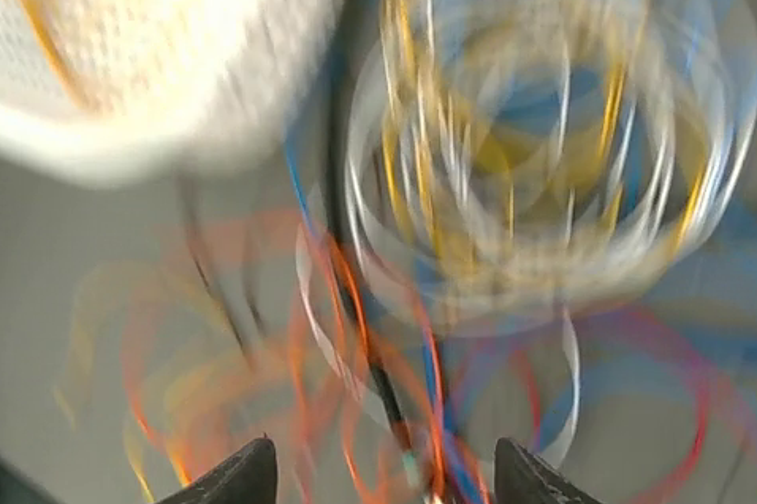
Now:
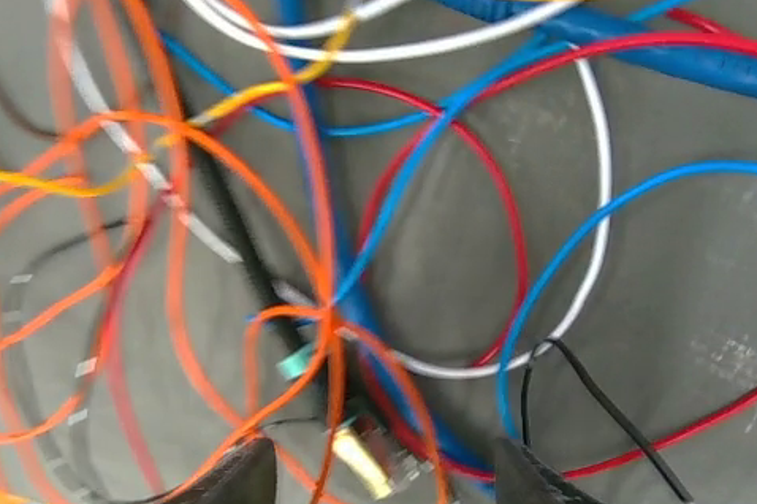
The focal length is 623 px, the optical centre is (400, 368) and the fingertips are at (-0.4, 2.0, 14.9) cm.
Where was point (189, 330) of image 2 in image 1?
[349, 445]
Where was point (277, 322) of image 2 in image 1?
[399, 431]
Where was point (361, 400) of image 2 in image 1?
[449, 488]
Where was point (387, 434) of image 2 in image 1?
out of view
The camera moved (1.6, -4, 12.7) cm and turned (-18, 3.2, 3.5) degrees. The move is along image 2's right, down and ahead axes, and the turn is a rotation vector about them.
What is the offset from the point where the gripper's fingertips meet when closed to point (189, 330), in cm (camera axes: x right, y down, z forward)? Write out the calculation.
Match in image 1: (349, 445)
Lens distortion: small
Without the rotation = (349, 445) rotated by (18, -3.2, -3.5) degrees = (312, 252)
Disparity in x = 312 - 189 = 123 px
Pixels from centre = 312 - 400 = -88 px
Depth = (focal length * move right - pixels from centre * move ahead) / disparity = (623 * 1.6 - (-88) * 12.7) / 123 = (996.8 - (-1117.6)) / 123 = 2114.4 / 123 = 17.2 cm
Right of the camera = (x - centre x) * depth / focal length = (189 - 400) * 17.2 / 623 = -5.8 cm
Down from the camera = (y - centre y) * depth / focal length = (330 - 368) * 17.2 / 623 = -1.0 cm
Offset = (right, down, depth) - fingertips = (-5.8, -1.0, 17.2) - (-0.4, 2.0, 14.9) = (-5.4, -3.0, 2.3) cm
Between the fingers? no
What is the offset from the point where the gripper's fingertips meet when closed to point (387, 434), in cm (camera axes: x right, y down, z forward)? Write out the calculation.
Match in image 1: out of view, so can't triangulate
Depth by eye: about 15.7 cm
Right of the camera = (x - centre x) * depth / focal length = (387 - 400) * 15.7 / 623 = -0.3 cm
Down from the camera = (y - centre y) * depth / focal length = (434 - 368) * 15.7 / 623 = 1.7 cm
Offset = (right, down, depth) - fingertips = (-0.3, 1.7, 15.7) - (-0.4, 2.0, 14.9) = (0.1, -0.3, 0.8) cm
Between the fingers? maybe
